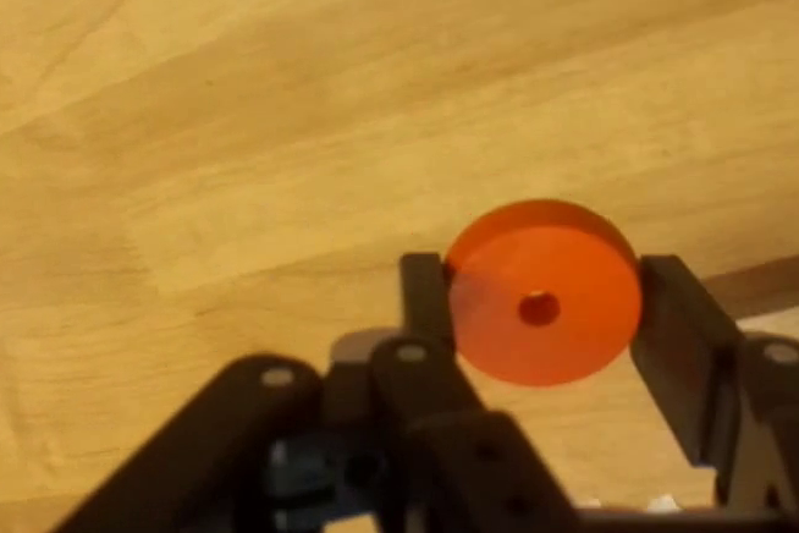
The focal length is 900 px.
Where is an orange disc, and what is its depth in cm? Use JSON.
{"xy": [545, 268], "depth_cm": 16.0}
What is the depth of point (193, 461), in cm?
10.1
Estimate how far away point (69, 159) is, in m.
0.329
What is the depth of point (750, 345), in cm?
12.9
